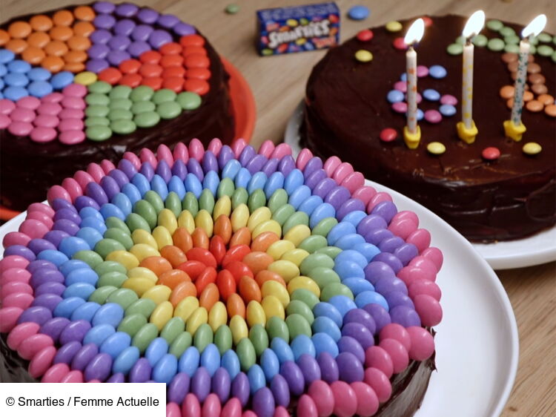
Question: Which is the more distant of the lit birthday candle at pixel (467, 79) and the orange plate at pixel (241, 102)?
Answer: the orange plate

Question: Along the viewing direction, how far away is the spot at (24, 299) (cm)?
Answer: about 83.1 centimeters

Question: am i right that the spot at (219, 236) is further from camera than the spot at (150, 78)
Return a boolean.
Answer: false

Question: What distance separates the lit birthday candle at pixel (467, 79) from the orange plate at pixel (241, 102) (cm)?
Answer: about 22.4 centimeters

